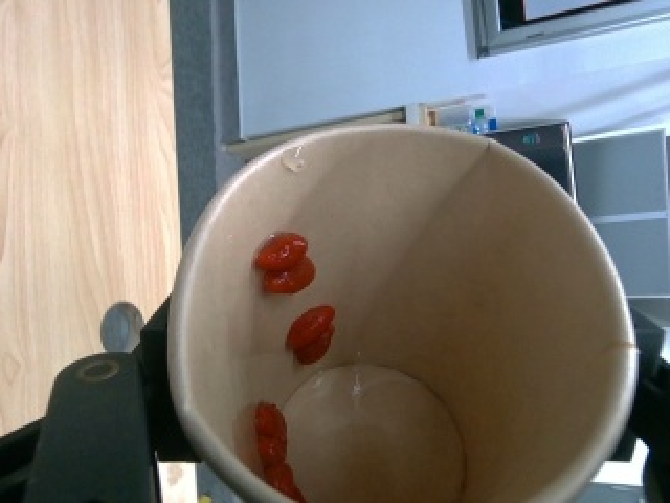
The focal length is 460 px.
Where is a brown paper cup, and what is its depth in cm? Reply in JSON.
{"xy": [400, 315], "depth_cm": 14.3}
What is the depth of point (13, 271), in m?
0.308
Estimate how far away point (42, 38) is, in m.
0.343
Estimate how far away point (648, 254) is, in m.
1.807
